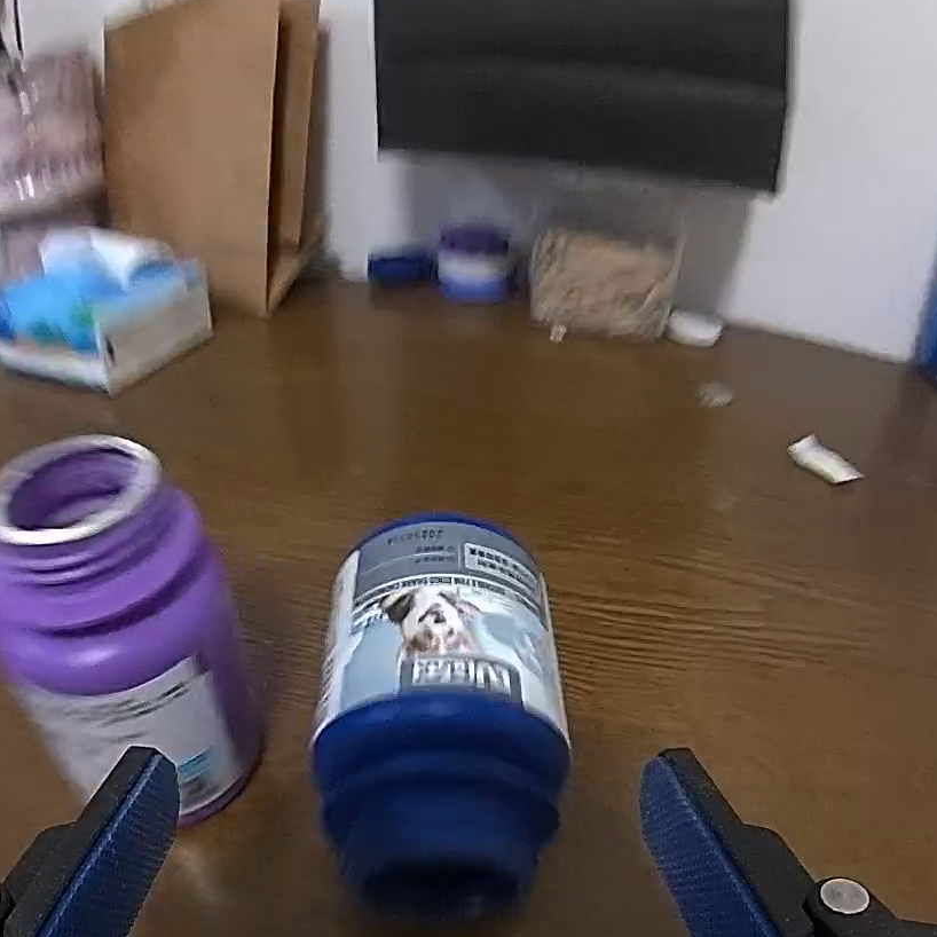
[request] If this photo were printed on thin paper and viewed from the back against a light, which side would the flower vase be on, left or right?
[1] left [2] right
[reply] 2
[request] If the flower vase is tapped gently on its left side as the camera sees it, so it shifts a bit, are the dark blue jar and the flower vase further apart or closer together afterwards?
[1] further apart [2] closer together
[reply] 2
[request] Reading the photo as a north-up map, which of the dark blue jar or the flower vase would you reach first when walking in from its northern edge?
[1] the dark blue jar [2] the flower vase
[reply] 2
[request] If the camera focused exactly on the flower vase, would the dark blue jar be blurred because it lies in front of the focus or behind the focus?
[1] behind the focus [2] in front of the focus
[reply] 2
